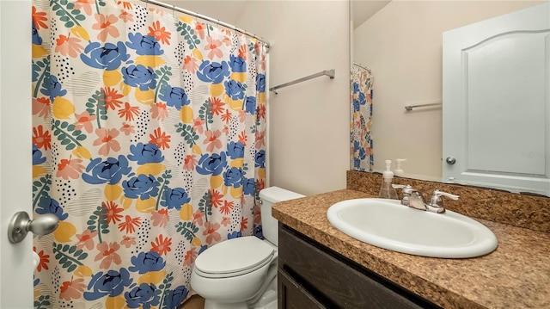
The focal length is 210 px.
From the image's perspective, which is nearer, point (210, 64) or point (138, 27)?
point (138, 27)

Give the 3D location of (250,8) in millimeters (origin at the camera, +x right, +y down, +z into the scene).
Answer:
(-227, -1351, 1938)

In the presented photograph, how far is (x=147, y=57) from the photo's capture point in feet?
3.84

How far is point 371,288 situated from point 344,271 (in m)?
0.07

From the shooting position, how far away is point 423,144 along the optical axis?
838mm

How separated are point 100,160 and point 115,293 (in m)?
0.71

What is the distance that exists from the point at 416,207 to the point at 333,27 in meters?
1.00

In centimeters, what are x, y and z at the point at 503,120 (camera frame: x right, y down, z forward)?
(70, -10, 65)

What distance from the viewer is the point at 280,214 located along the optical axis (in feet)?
2.43

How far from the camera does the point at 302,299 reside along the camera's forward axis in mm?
648

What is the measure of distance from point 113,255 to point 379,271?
4.28ft

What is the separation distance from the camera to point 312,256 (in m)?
0.63

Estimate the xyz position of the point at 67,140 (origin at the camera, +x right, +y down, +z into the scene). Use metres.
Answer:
(-0.97, -0.06, 0.98)

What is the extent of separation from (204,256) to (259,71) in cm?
132

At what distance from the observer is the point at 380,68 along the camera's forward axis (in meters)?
0.98

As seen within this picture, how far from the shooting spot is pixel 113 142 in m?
1.09

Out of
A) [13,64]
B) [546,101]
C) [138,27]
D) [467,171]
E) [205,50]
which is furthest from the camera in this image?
[205,50]

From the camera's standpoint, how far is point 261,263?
1135mm

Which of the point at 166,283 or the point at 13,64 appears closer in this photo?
the point at 13,64

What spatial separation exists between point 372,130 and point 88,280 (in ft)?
5.18

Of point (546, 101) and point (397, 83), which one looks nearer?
point (546, 101)

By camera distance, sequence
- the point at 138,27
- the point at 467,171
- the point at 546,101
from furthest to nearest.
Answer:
1. the point at 138,27
2. the point at 467,171
3. the point at 546,101

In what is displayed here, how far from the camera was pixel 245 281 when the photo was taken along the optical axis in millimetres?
1060
